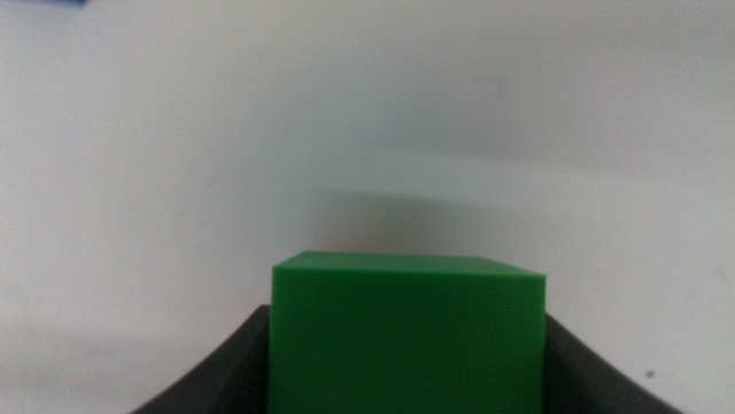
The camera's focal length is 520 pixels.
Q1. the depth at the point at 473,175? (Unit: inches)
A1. Approximately 9.6 in

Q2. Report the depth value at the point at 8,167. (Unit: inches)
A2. Approximately 9.3 in

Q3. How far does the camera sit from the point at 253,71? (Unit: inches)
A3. Approximately 9.4 in

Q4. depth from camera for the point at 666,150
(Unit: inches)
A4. Approximately 9.8 in

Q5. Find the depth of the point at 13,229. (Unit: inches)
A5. Approximately 9.3 in

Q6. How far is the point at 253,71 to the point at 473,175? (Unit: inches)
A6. Approximately 4.4 in

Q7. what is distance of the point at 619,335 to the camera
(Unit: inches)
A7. Approximately 9.7 in

